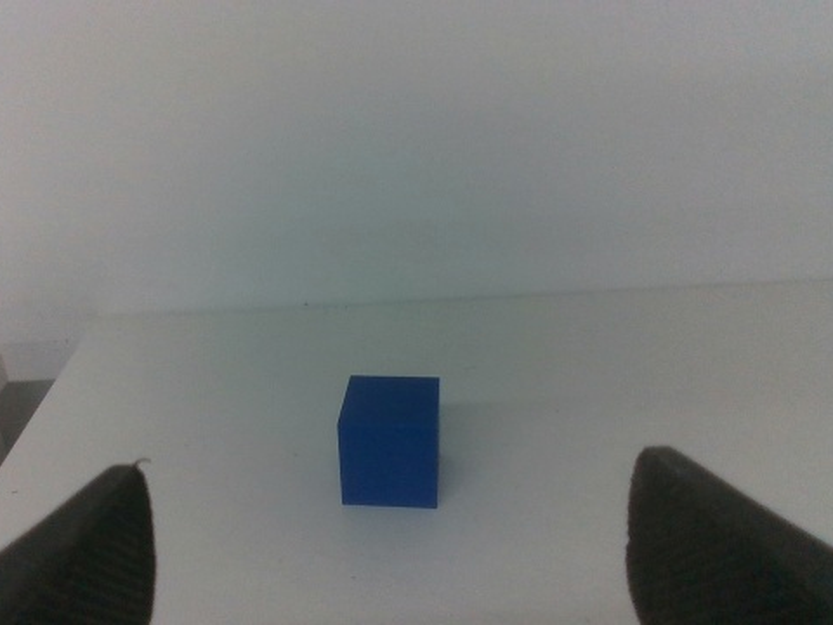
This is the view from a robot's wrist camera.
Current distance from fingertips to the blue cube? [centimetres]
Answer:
27.8
